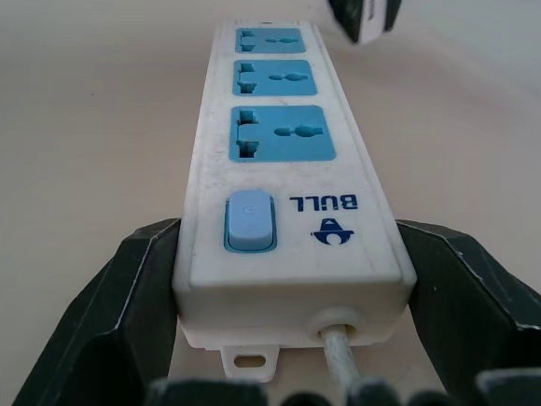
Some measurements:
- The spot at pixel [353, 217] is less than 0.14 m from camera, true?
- yes
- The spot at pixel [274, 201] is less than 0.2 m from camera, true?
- yes
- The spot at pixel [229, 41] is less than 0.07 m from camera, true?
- no
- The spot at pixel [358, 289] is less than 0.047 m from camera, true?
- no
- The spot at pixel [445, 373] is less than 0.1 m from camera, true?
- yes
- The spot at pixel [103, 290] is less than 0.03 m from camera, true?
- no
